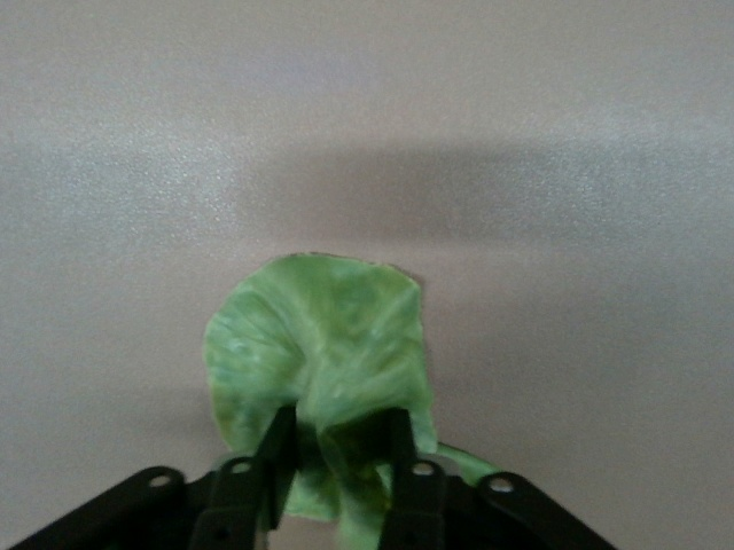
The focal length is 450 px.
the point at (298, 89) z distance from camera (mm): 138
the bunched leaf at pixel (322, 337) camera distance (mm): 136
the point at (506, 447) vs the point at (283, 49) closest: point at (283, 49)
